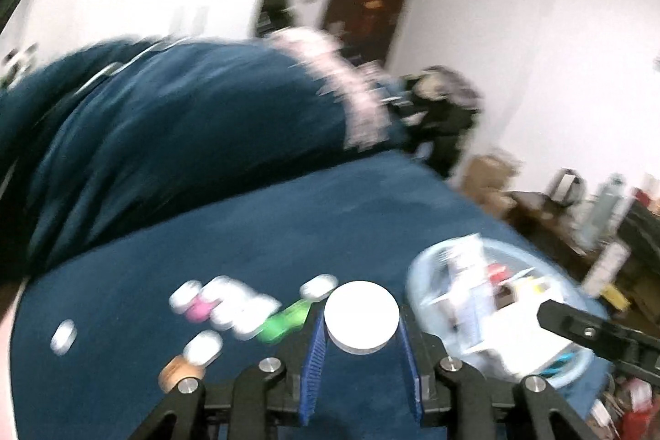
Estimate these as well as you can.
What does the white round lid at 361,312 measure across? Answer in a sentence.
From the image, the width of the white round lid at 361,312 is estimated at 3.0 centimeters.
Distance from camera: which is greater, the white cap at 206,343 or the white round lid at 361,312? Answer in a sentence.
Given the white cap at 206,343 and the white round lid at 361,312, the farther one from the lens is the white cap.
